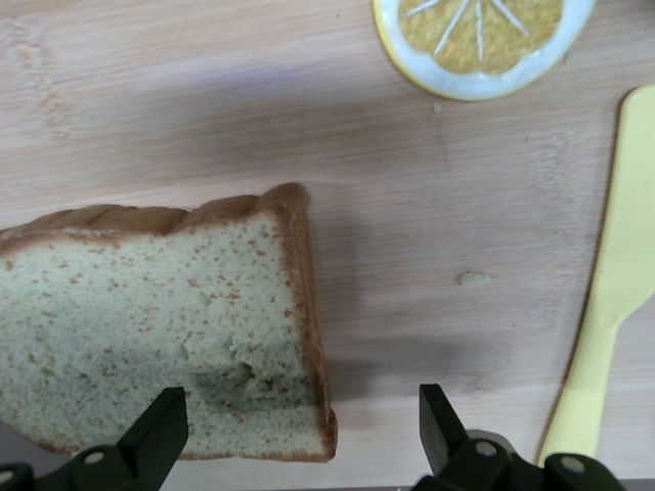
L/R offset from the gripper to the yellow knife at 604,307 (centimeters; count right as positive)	+11.2
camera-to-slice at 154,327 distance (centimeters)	14.4
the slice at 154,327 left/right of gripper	left
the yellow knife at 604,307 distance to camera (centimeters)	14.5
